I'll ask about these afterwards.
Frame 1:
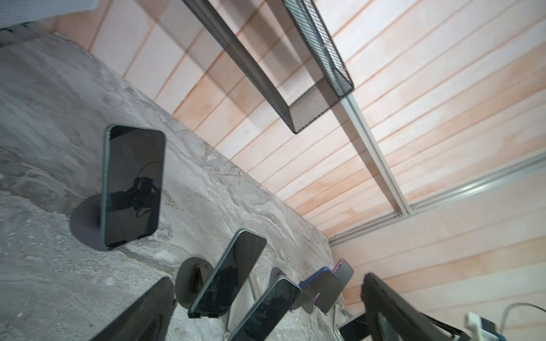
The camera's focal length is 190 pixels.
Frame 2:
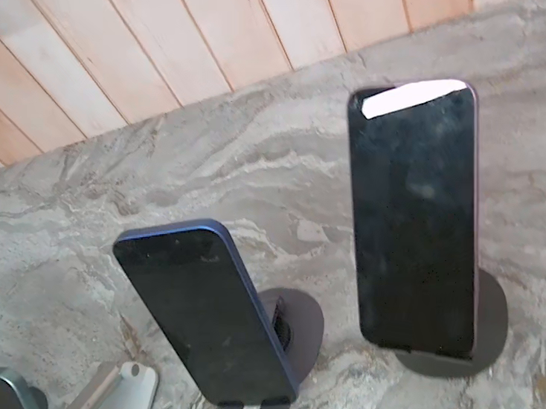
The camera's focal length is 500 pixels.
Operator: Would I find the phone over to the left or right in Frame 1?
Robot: left
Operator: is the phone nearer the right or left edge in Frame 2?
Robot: right
